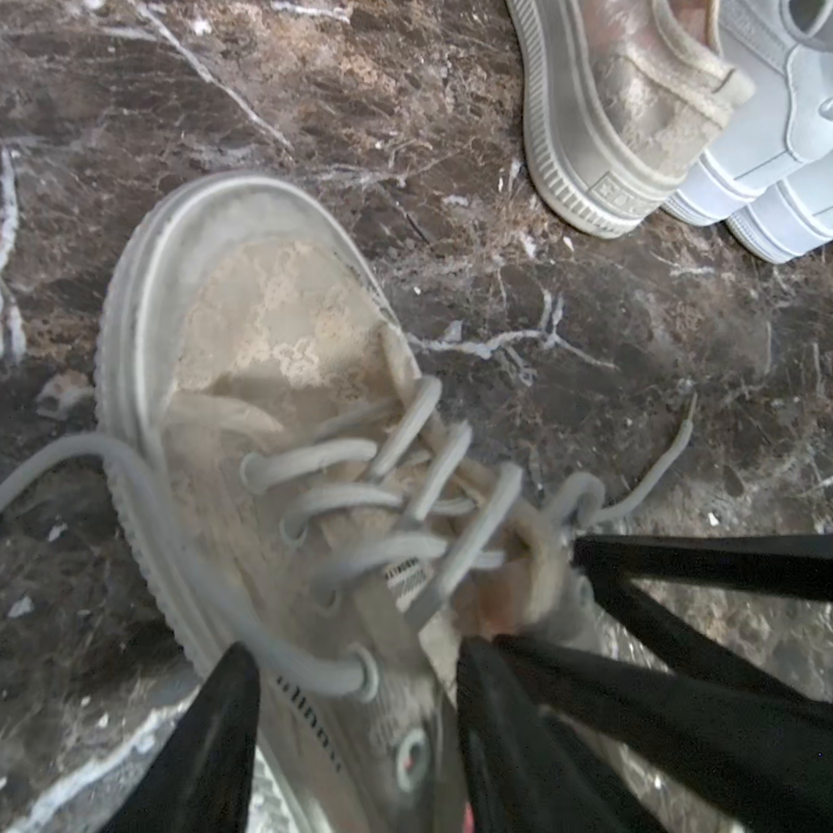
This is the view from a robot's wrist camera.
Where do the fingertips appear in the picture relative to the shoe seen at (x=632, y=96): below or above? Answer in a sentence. In the picture, the fingertips are below the shoe seen at (x=632, y=96).
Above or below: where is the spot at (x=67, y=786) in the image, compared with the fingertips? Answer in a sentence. In the image, the spot at (x=67, y=786) is below the fingertips.
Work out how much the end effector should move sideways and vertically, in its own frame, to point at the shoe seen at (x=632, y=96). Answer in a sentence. It's 134 mm right and 95 mm up in the gripper's frame.
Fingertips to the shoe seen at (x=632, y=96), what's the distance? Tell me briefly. About 259 mm from the shoe seen at (x=632, y=96).
